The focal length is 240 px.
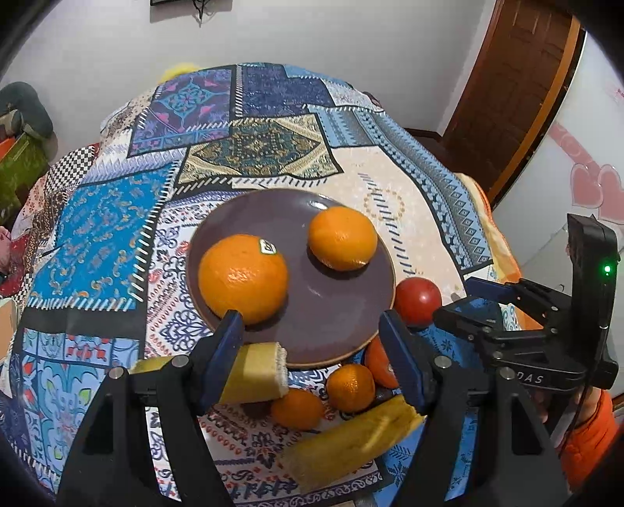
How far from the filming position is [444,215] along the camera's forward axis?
28.2cm

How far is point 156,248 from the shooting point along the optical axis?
204 millimetres

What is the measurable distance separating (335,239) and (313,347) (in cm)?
9.1

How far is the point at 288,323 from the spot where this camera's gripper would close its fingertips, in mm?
66

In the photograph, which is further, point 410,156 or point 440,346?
point 410,156

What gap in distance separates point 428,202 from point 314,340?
231 mm

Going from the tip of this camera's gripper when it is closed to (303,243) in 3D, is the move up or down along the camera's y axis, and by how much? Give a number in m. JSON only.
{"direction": "up", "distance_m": 0.042}

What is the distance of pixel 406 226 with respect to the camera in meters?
0.28

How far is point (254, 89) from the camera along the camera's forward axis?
0.41 m

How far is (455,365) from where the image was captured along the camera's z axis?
0.07 meters

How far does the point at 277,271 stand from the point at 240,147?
27.6 centimetres

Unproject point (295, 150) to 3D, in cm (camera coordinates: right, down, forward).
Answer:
(-2.9, -16.0, 35.5)

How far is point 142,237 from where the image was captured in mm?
207

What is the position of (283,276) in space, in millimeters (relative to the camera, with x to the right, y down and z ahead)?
(-20, 17, 165)

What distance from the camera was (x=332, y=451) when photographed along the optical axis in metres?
0.10

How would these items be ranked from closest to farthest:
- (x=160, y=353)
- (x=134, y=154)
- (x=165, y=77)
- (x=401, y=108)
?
(x=160, y=353)
(x=134, y=154)
(x=165, y=77)
(x=401, y=108)

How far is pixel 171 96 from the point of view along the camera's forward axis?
0.36m

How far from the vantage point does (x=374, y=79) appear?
4.208ft

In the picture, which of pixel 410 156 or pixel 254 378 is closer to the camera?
pixel 254 378

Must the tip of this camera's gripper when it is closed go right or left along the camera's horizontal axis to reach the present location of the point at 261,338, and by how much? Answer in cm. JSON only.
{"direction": "left", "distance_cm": 3.9}

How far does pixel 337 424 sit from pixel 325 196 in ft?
0.77

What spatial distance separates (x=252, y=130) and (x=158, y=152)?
0.566 ft

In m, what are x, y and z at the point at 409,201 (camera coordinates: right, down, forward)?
(0.125, -0.065, 0.290)

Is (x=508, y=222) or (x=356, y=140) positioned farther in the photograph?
(x=508, y=222)

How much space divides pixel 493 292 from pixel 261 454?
239mm

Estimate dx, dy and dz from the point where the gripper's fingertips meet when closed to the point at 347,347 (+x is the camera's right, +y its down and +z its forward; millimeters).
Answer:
(27, 39, 42)

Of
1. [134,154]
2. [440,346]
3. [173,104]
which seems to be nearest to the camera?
[440,346]
